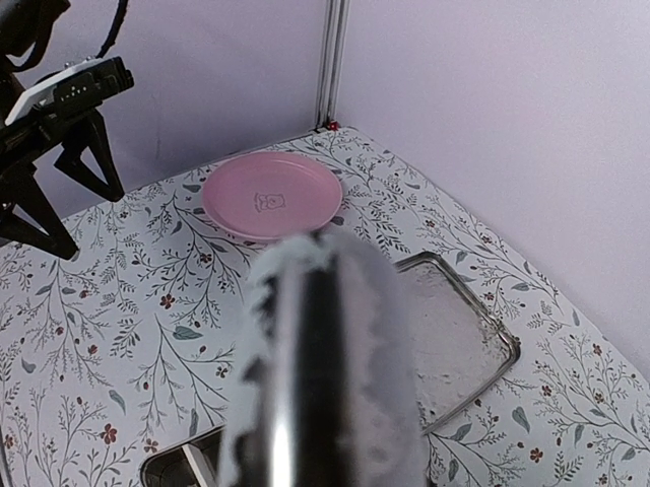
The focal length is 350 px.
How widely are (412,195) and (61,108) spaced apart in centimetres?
49.0

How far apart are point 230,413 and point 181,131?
470 mm

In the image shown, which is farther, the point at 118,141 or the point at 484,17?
the point at 118,141

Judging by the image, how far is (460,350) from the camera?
35.2 centimetres

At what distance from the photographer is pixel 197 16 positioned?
1.417 ft

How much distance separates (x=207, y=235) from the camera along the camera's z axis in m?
0.44

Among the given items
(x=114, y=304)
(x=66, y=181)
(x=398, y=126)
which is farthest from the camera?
(x=398, y=126)

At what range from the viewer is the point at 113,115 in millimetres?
451

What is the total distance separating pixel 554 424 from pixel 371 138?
0.58 m

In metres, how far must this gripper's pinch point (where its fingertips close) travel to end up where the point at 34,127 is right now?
0.26

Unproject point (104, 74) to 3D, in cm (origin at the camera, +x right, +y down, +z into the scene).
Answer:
(-13.6, -10.2, 16.5)

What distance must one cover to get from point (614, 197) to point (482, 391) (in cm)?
29.3

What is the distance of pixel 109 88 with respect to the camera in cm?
17.1

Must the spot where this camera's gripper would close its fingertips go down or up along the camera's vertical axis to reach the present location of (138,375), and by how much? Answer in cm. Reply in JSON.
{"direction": "down", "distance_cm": 8.3}

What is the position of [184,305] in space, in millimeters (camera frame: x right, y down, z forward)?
(-159, 72, 361)

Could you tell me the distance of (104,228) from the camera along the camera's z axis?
42.6 cm

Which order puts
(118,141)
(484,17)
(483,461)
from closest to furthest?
(483,461), (484,17), (118,141)

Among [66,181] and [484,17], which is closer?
[484,17]

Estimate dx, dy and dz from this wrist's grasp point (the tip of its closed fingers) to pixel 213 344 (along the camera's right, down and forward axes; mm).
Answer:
(-118, 54, 240)

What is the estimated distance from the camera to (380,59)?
1.824 feet

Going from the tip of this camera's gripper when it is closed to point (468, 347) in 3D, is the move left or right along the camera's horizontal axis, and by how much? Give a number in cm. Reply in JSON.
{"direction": "right", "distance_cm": 15.8}

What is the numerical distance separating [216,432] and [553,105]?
0.51 meters

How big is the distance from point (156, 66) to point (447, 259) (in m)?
0.52

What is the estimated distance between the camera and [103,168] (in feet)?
0.83

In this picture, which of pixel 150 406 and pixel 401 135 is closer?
pixel 150 406

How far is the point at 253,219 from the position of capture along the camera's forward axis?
462 millimetres

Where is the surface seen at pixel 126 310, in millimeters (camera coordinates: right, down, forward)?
(-227, 79, 343)
